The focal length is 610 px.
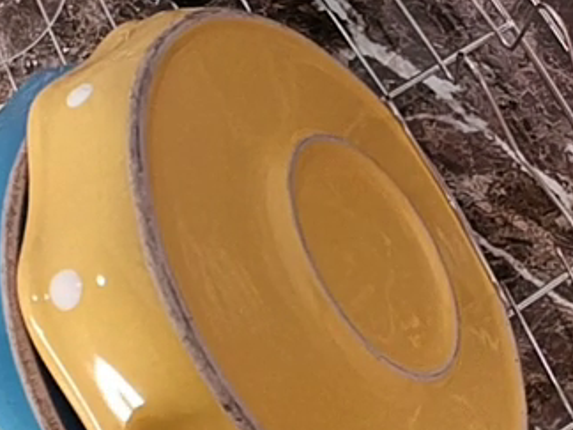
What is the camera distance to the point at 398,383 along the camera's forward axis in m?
0.14

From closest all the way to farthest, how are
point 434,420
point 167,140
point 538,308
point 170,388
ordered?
point 170,388 < point 167,140 < point 434,420 < point 538,308

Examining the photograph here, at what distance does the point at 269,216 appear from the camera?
13.7 centimetres

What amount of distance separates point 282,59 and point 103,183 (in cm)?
8.9

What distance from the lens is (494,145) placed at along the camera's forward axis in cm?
27.7

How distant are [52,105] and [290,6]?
0.628 feet

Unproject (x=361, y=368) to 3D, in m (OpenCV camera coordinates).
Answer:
(0.017, 0.035, 0.136)

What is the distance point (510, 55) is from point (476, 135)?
1.77 inches

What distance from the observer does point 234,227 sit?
0.411ft

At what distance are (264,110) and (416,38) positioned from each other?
0.15 meters

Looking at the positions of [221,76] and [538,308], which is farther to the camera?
[538,308]

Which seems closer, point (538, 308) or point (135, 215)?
point (135, 215)

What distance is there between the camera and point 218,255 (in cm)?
11.6

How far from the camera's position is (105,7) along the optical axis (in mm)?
302

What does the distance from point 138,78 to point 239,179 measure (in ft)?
0.10

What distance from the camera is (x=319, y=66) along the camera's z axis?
0.658ft

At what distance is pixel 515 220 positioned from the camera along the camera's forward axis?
0.27m

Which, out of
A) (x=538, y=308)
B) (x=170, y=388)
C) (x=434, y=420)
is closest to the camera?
(x=170, y=388)

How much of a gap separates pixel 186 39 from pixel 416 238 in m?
0.10

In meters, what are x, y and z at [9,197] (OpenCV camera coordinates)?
(-0.056, -0.003, 0.115)

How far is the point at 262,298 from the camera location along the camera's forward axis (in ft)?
0.39

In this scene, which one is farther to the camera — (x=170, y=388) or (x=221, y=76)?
(x=221, y=76)

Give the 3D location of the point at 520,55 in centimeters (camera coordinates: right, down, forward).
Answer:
(11.6, -7.8, 27.8)
